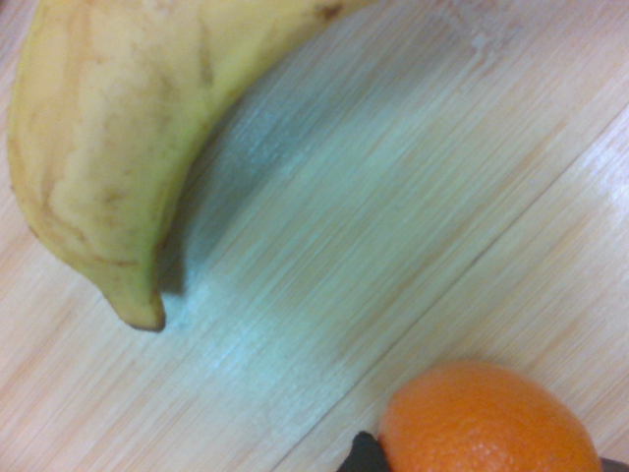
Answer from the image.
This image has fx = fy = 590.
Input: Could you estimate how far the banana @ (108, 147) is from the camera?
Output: Around 139 millimetres
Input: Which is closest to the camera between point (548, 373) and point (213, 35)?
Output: Point (213, 35)
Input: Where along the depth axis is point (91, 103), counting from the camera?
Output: Around 135 millimetres
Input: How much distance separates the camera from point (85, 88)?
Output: Around 135 millimetres
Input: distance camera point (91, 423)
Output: Around 200 millimetres
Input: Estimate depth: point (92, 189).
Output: Around 143 millimetres
